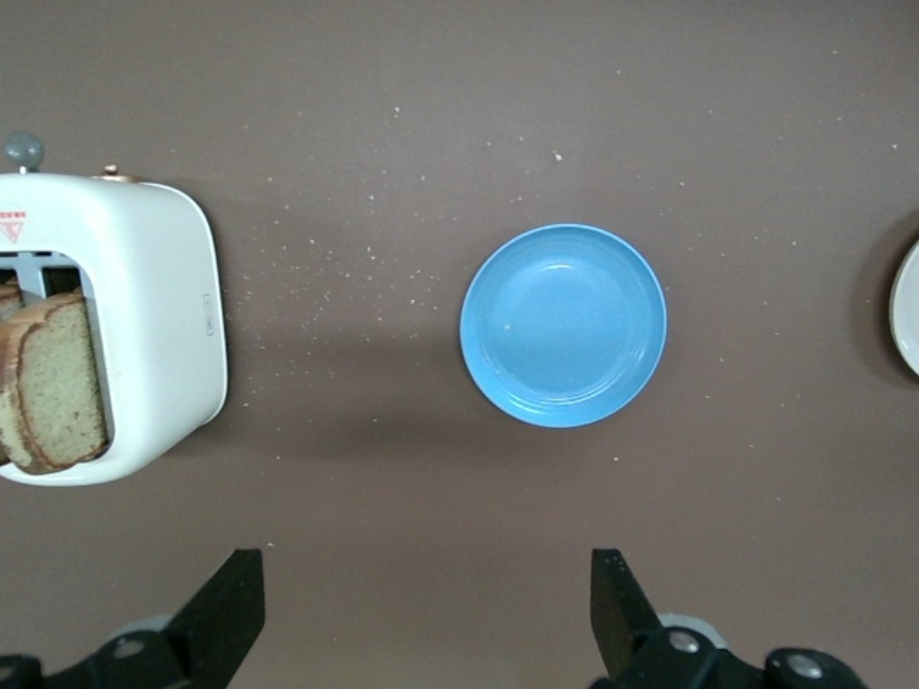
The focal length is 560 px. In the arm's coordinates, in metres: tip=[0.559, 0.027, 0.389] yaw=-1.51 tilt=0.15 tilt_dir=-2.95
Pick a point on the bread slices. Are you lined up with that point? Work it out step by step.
Bread slices: pixel (58, 395)
Spot straight below the gripper: (445, 319)
Error right in the image ≈ -0.247 m
Error up in the image ≈ -0.007 m
Image right, in the arm's axes = (cos(yaw), sin(yaw)) = (cos(-1.51), sin(-1.51)) = (0.061, -0.998)
Image up, in the arm's axes = (-sin(yaw), cos(yaw)) = (0.998, 0.061)
Move = error right × image right + error up × image up = -0.247 × (0.061, -0.998) + (-0.007) × (0.998, 0.061) = (-0.022, 0.246) m
Target = tip + move = (0.559, 0.027) + (-0.022, 0.246) = (0.537, 0.273) m
Length of the move = √((-0.022)² + 0.246²) = 0.247 m
Lined up (within 0.02 m)? 0.247 ≥ 0.02, so no
